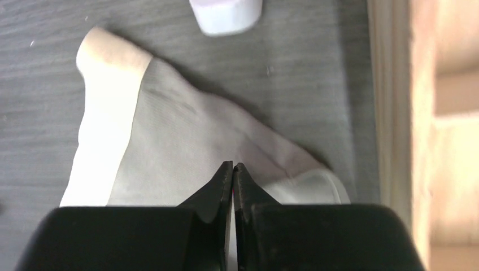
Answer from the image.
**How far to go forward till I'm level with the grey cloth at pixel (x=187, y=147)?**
1.9 centimetres

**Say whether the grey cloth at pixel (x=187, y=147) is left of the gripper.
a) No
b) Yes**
b

